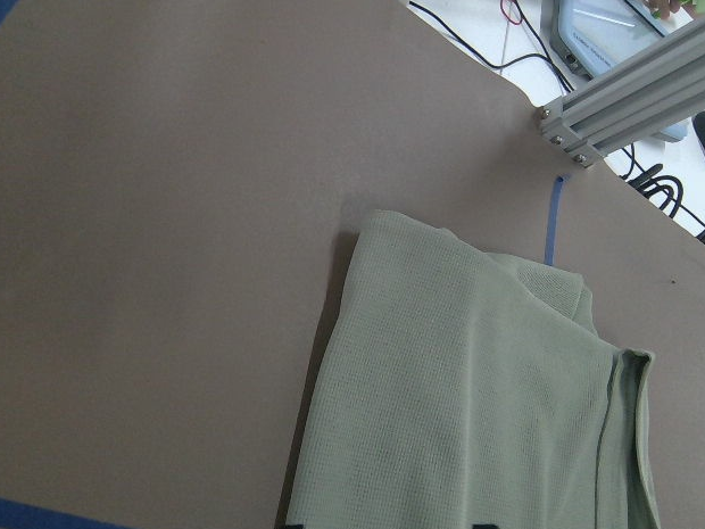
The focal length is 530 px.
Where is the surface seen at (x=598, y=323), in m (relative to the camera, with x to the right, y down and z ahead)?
(0.210, 0.051, 0.451)

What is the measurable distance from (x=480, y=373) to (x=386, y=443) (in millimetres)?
95

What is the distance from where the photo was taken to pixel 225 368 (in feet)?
0.883

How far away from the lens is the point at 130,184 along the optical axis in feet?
0.880

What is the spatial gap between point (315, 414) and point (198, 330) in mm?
77

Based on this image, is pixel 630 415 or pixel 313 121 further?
pixel 630 415

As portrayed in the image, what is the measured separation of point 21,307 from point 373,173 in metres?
0.220

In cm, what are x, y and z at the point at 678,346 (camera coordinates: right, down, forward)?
(31.6, 7.9, 51.1)

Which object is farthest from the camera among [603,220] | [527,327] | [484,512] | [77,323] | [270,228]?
[603,220]

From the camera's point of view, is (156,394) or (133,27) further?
(133,27)

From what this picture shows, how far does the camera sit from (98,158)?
0.263 m

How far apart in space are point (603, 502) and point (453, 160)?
27.7 centimetres

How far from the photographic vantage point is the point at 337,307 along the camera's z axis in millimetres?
318

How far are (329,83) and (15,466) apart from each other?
279mm

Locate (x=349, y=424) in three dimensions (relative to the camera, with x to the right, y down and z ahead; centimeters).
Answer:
(-0.2, 9.0, 29.6)

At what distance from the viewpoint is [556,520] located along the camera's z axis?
35.7 cm

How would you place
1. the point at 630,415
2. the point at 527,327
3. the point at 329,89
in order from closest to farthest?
the point at 329,89, the point at 527,327, the point at 630,415

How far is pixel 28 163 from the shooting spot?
0.245m

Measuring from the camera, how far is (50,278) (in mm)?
237

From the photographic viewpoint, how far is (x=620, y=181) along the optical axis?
1.746 feet

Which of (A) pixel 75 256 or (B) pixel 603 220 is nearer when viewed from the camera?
(A) pixel 75 256

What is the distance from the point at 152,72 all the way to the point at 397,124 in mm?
170

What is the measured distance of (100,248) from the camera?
0.252 m
